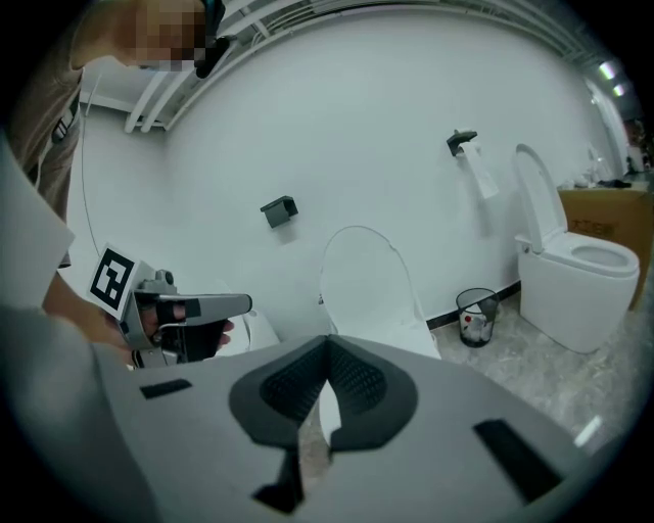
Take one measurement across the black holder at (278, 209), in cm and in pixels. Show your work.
True size ~ 18.2 cm
Edge pixels: (266, 218), (294, 203)
Size in pixels = sqrt((294 - 266)**2 + (218 - 203)**2) = 32 px
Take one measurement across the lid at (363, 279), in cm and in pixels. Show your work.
True size ~ 33.6 cm
Edge pixels: (321, 288), (406, 270)
Size in pixels = sqrt((406 - 321)**2 + (288 - 270)**2) = 87 px
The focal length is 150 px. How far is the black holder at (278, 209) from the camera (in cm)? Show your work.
Distance from the camera = focal length * true size / size in pixels = 150 * 18.2 / 32 = 85.3 cm
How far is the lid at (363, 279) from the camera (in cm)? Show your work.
Distance from the camera = focal length * true size / size in pixels = 150 * 33.6 / 87 = 57.9 cm
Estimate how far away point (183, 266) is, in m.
1.230
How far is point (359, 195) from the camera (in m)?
0.776
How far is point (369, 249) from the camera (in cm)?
56.8
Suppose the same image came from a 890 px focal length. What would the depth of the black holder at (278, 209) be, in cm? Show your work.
Distance from the camera = focal length * true size / size in pixels = 890 * 18.2 / 32 = 506.2 cm
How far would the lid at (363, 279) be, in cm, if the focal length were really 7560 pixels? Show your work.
Distance from the camera = focal length * true size / size in pixels = 7560 * 33.6 / 87 = 2919.7 cm
